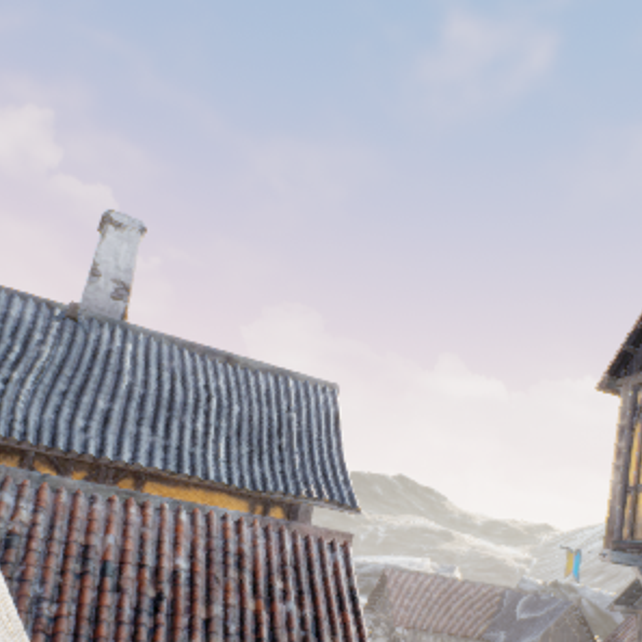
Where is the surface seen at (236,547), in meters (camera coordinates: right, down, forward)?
(-1.15, 3.13, 9.07)

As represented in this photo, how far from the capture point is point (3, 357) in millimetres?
12859

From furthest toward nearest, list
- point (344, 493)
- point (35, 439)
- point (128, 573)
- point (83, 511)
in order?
point (344, 493)
point (35, 439)
point (83, 511)
point (128, 573)

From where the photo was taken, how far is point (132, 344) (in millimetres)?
14662

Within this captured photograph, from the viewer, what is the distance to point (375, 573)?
181ft

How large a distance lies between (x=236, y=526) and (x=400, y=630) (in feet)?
101

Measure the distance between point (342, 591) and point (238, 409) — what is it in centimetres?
598

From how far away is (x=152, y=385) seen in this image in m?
13.9

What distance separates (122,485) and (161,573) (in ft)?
14.1

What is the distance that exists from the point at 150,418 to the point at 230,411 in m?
1.76

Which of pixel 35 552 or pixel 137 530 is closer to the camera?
pixel 35 552

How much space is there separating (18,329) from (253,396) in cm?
476

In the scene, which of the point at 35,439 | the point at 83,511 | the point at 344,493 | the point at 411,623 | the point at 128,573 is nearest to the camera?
the point at 128,573

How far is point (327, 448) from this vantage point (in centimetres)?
1482

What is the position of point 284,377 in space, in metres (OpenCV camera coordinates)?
(-0.84, 1.41, 16.10)

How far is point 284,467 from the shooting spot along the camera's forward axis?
13711 millimetres

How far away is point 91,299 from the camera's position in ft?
49.2

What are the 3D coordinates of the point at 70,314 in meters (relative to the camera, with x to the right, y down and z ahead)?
(-4.98, 0.00, 14.24)

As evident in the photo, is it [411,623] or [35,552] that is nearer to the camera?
[35,552]

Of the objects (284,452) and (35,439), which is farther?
(284,452)

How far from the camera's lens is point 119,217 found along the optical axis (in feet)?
51.5

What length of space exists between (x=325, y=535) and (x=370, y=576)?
48873 millimetres

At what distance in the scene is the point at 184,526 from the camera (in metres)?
8.98
